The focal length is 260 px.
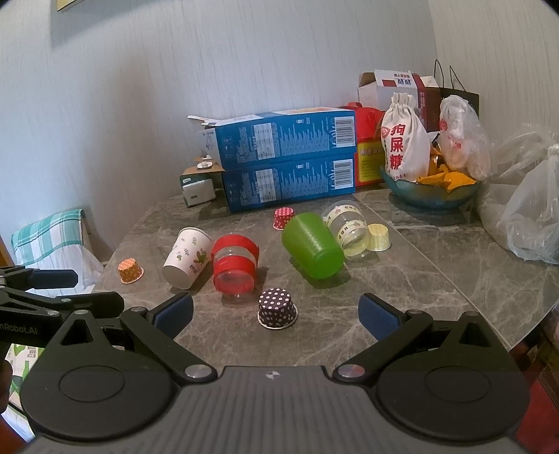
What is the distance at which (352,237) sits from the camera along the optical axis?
370 millimetres

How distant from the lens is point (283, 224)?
1.658ft

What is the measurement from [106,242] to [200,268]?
71.3 centimetres

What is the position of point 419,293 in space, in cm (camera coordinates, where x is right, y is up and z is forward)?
(19.4, -8.2, 30.5)

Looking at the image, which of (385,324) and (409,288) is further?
(409,288)

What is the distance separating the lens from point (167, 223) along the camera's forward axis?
628mm

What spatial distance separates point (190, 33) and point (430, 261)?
86.2 centimetres

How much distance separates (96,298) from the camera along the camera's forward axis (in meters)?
0.141

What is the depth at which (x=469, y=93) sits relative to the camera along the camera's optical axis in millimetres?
614

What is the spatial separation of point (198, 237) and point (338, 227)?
21.7cm

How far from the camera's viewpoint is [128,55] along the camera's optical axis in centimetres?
58.5

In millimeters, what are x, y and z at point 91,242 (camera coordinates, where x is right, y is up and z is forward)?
(-711, -42, 824)

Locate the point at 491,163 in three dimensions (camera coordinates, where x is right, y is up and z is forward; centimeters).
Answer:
(43.9, 14.0, 37.8)

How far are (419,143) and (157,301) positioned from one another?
22.44 inches

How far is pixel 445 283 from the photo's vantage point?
0.308 metres

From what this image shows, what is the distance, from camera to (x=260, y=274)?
398mm

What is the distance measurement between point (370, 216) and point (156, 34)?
2.673 feet

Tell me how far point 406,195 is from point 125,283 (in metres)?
0.569

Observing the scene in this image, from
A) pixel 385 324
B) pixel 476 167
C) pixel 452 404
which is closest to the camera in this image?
pixel 452 404

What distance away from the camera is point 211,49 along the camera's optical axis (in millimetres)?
636

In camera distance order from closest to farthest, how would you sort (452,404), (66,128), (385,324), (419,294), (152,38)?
(452,404), (385,324), (419,294), (152,38), (66,128)

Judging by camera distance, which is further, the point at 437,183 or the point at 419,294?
the point at 437,183

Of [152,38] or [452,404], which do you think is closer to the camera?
[452,404]
